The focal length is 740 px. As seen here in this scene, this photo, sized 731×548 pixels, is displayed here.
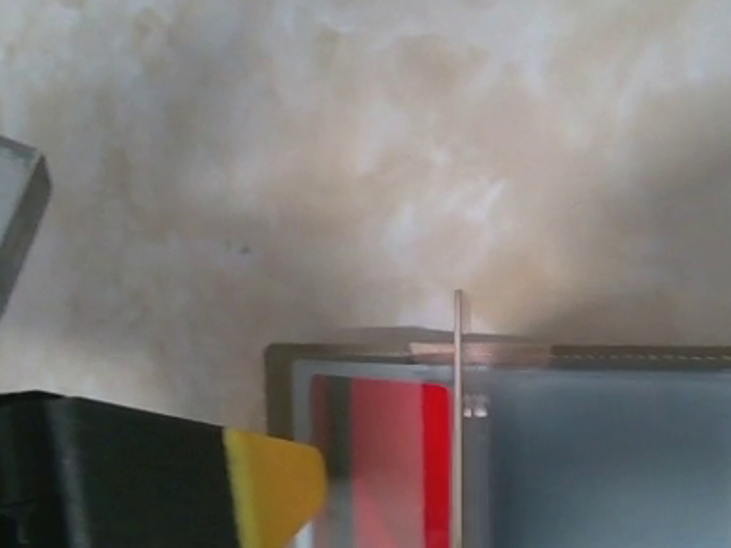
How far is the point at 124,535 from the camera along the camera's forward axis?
0.157 m

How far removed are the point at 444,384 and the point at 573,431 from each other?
0.037 meters

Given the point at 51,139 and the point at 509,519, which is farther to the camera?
the point at 51,139

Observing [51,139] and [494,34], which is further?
[51,139]

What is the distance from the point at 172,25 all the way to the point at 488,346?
186mm

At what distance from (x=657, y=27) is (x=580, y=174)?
3.6 centimetres

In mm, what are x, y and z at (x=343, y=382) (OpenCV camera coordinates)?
(-6, 31, 212)

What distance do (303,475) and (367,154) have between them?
9.3cm

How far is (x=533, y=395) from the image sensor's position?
169 millimetres

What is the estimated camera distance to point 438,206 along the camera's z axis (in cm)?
19.9

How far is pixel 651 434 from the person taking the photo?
0.149 m

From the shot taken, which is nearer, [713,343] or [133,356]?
[713,343]

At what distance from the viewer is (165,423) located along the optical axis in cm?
16.5

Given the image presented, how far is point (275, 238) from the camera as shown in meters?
0.246

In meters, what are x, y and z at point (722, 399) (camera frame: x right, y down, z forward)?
(0.073, 0.025, 0.141)

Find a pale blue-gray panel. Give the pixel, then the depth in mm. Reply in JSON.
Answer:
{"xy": [625, 498], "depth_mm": 150}

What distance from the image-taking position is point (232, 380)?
25.9 cm

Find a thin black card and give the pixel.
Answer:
(457, 421)

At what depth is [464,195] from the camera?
193 mm
